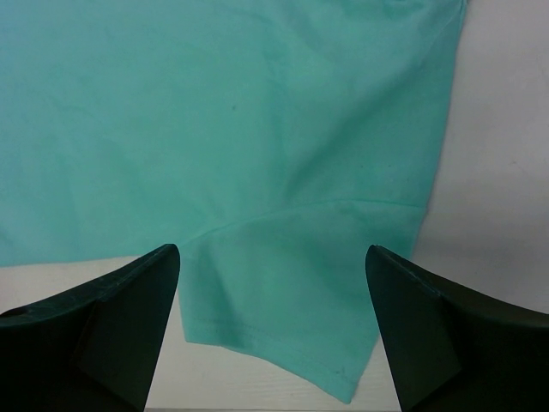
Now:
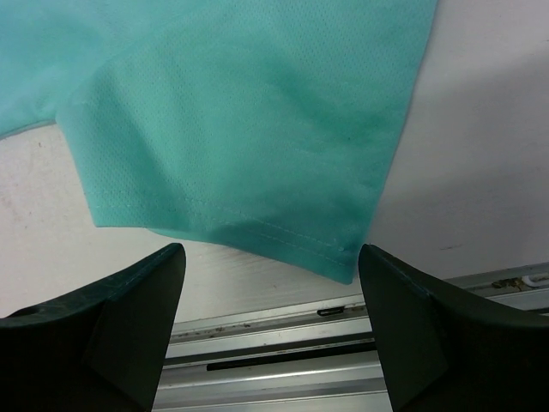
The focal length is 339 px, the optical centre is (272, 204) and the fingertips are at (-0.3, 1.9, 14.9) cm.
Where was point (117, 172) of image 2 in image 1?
[204, 305]
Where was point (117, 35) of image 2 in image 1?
[217, 216]
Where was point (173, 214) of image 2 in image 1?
[235, 335]
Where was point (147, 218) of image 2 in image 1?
[217, 336]
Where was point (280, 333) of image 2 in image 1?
out of view
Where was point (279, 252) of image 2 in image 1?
[300, 371]
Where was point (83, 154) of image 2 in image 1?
[182, 289]
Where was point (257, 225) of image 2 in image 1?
[288, 350]
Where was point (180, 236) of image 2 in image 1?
[238, 350]
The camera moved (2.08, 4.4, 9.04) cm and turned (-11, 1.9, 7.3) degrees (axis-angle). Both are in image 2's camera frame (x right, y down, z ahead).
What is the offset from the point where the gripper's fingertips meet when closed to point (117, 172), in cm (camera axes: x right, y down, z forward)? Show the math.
Match in image 1: (204, 305)
Lens distortion: small
Without the rotation = (204, 305) rotated by (11, -1.9, -7.3) degrees = (204, 246)
Shift in x = 204 - 117 = 87 px
Pixels from centre = 204 - 272 = -68 px
Depth = (focal length · move right - pixels from centre · move ahead) / shift = (339 · 2.08 - (-68) · 9.04) / 87 = (705.12 - (-614.72)) / 87 = 1319.84 / 87 = 15.2 cm
Right of the camera = (x - centre x) · depth / focal length = (117 - 272) · 15.2 / 339 = -6.9 cm
Down from the camera = (y - centre y) · depth / focal length = (172 - 204) · 15.2 / 339 = -1.4 cm
Offset = (right, down, depth) - fingertips = (-6.9, -1.4, 15.2) - (-0.3, 1.9, 14.9) = (-6.6, -3.3, 0.3) cm
Would the fingertips close on that exact spot? no
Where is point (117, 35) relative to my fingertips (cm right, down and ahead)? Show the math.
Match in image 1: (217, 216)
Lens distortion: small
Without the rotation = (217, 216) rotated by (11, -1.9, -7.3) degrees = (203, 158)
Shift in y = 158 - 35 = 123 px
Pixels from centre = 158 - 204 = -46 px
Depth = (focal length · move down - pixels from centre · move ahead) / shift = (339 · 4.4 - (-46) · 9.04) / 123 = (1491.6 - (-415.84)) / 123 = 1907.44 / 123 = 15.5 cm
Right of the camera = (x - centre x) · depth / focal length = (117 - 272) · 15.5 / 339 = -7.1 cm
Down from the camera = (y - centre y) · depth / focal length = (35 - 204) · 15.5 / 339 = -7.7 cm
Offset = (right, down, depth) - fingertips = (-7.1, -7.7, 15.5) - (-0.3, 1.9, 14.9) = (-6.8, -9.6, 0.6) cm
Would the fingertips close on that exact spot? no
